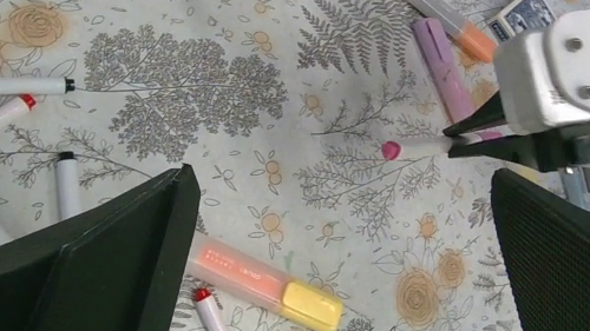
**Question:** What's the grasp width for the yellow cap?
**Answer:** ~0.02 m

**Question:** Depth estimate for the yellow cap, please.
**Answer:** ~0.31 m

